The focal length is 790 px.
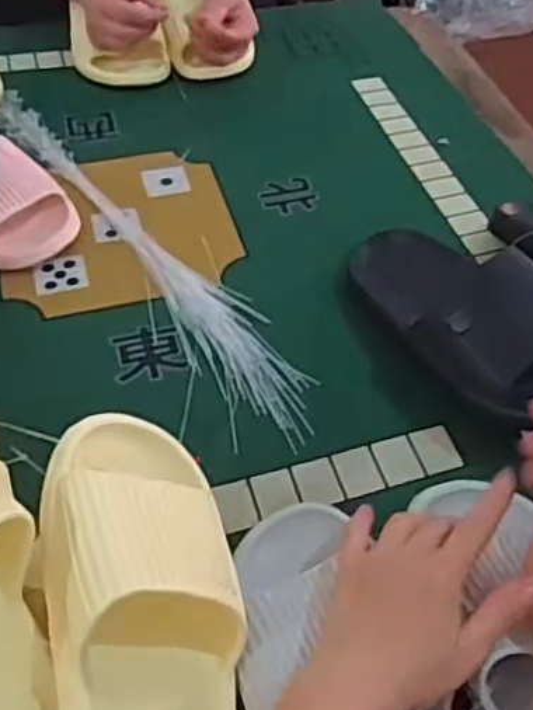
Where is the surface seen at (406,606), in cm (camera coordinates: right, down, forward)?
(7.4, 13.2, 41.7)

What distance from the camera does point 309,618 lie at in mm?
459

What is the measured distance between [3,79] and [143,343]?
0.447 meters

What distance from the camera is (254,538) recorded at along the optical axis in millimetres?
509

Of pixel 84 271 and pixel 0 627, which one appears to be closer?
pixel 0 627

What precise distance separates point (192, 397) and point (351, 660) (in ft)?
0.910

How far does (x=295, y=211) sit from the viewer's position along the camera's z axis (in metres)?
0.791

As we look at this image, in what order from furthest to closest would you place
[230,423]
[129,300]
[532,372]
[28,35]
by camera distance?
[28,35] → [129,300] → [230,423] → [532,372]

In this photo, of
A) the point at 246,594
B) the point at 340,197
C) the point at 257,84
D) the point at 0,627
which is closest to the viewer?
the point at 0,627

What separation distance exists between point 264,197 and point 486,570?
1.542 ft

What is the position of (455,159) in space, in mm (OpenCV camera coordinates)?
(207, -215, 839)

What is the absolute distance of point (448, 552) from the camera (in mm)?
434

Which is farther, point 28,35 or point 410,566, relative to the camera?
point 28,35

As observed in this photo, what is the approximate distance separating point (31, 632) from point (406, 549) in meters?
0.204

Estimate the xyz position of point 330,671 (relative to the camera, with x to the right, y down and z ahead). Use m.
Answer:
(0.032, 0.156, 0.396)

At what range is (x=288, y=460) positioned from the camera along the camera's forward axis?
58.9 centimetres

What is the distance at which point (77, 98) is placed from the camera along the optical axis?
0.933 m

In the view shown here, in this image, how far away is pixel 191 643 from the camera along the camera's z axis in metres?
0.456

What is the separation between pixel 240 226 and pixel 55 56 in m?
0.413

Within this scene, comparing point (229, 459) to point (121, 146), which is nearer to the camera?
point (229, 459)

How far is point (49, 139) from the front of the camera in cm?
86.3

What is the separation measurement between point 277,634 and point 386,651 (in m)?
0.080

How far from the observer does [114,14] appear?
91.6cm
